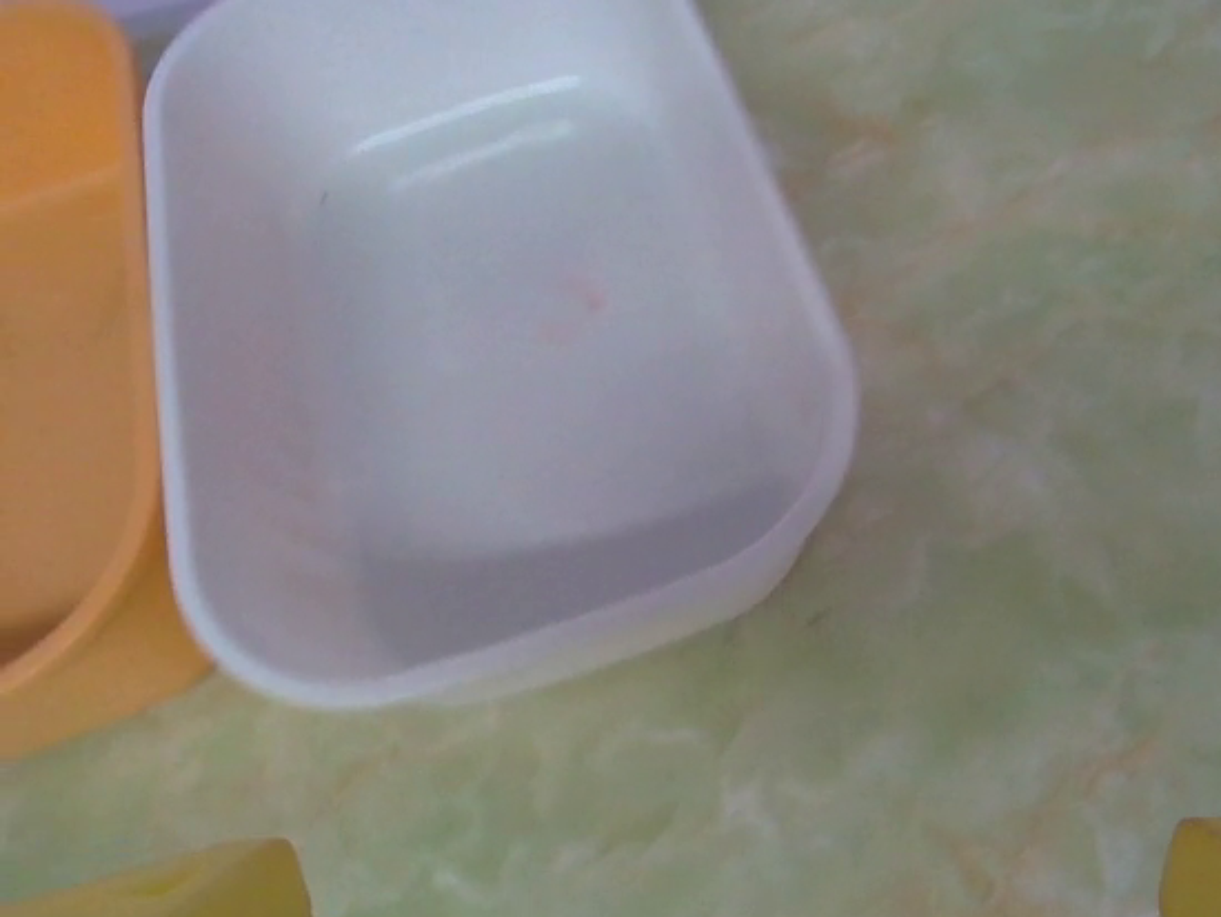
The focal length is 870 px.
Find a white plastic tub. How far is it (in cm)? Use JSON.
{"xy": [505, 365], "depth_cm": 28.1}
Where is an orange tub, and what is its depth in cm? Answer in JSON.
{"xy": [96, 645], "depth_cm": 20.1}
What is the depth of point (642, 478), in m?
0.26
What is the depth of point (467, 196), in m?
0.31
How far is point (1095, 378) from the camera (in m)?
0.26
